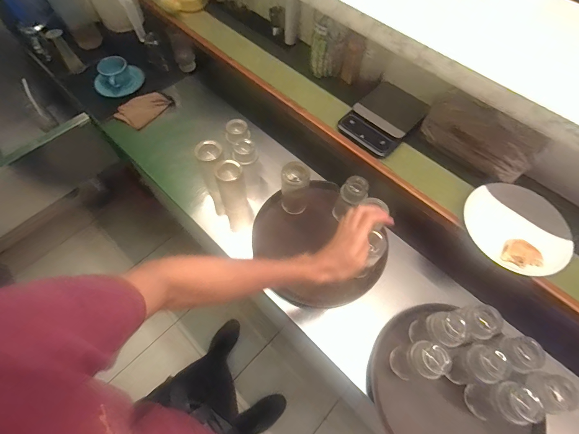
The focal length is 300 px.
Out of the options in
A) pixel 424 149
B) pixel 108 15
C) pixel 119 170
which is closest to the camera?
pixel 424 149

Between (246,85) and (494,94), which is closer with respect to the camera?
(494,94)

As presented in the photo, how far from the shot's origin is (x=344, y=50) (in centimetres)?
73.5

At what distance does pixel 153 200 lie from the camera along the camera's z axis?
6.315ft

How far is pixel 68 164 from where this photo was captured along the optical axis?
1.095 meters

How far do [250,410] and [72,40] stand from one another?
158.3 cm

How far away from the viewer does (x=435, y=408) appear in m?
0.637

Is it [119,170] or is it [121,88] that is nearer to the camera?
[121,88]

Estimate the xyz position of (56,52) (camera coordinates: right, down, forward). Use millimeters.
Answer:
(-841, -594, 1081)

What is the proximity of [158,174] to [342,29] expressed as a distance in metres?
0.636

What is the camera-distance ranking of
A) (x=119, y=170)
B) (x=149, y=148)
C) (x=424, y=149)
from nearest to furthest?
(x=424, y=149) < (x=149, y=148) < (x=119, y=170)

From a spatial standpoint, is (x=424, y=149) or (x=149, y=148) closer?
(x=424, y=149)

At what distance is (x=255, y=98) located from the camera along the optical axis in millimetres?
1116

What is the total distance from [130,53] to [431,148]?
1.261 m

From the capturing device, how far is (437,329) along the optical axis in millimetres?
596

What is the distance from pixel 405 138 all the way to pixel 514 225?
294mm

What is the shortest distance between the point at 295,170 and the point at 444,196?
33.3cm

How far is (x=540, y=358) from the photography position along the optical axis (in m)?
0.547

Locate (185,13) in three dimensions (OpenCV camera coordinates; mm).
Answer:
(-311, -611, 899)

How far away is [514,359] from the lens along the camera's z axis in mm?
569

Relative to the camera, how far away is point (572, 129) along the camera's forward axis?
42.5cm

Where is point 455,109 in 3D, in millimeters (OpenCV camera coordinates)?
(353, -228, 634)

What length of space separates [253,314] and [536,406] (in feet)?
3.937
